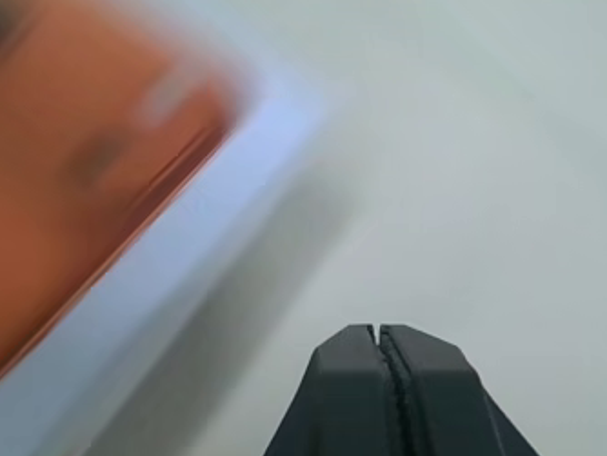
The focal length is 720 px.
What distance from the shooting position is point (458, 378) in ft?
0.245

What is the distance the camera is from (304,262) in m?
0.169

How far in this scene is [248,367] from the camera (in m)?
0.148

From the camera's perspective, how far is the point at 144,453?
0.425 ft

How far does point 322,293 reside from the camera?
0.167 metres

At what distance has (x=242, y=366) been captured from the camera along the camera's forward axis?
0.483 ft

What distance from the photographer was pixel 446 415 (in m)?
0.069

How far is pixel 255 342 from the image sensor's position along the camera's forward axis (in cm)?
15.2
